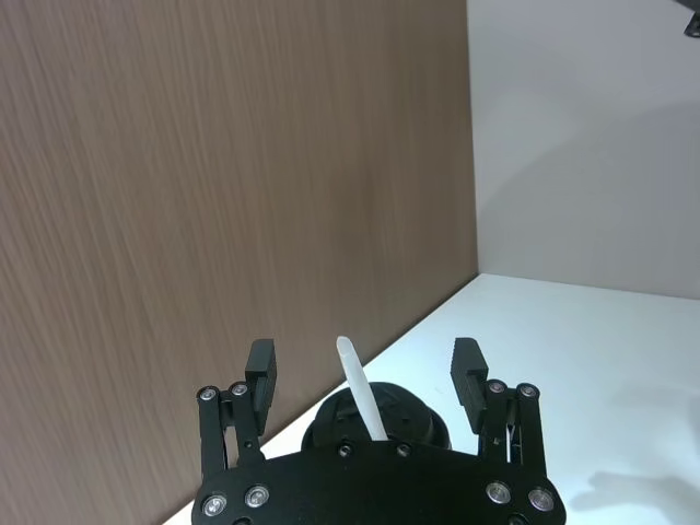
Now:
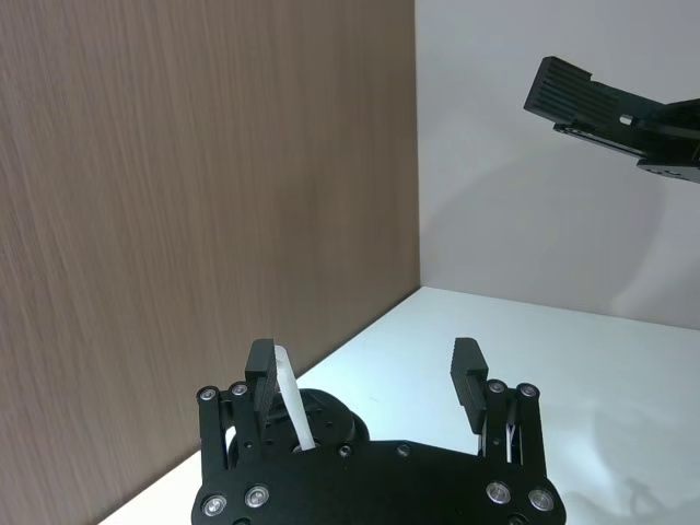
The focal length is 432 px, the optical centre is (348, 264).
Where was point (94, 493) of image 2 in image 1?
[169, 484]
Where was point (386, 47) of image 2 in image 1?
[435, 25]
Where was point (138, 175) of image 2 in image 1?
[197, 170]
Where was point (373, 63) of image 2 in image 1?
[422, 44]
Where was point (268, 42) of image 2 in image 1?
[317, 27]
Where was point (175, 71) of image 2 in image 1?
[228, 63]
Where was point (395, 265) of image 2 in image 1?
[450, 252]
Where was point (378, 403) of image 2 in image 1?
[443, 395]
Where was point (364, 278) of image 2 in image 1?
[420, 267]
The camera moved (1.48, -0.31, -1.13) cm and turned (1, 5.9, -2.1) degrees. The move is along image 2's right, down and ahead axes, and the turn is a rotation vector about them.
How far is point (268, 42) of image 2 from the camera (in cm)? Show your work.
Match in image 1: (317, 27)
Lens distortion: small
Corrected for the turn = (317, 27) rotated by (-1, -5.9, 2.1) degrees = (281, 32)
Parallax in x = 281 - 268 = 13 px
Pixels from centre = 281 - 348 = -67 px
Depth = (focal length * move right - pixels from centre * move ahead) / parallax = (432 * 1.48 - (-67) * (-1.13)) / 13 = (639.36 - 75.71) / 13 = 563.65 / 13 = 43.4 cm
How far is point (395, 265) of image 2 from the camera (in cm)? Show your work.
Match in image 1: (450, 252)
Lens distortion: small
Corrected for the turn = (450, 252) rotated by (-1, -5.9, 2.1) degrees = (404, 263)
Parallax in x = 404 - 395 = 9 px, too small to triangulate
Estimated depth: about 70.2 cm
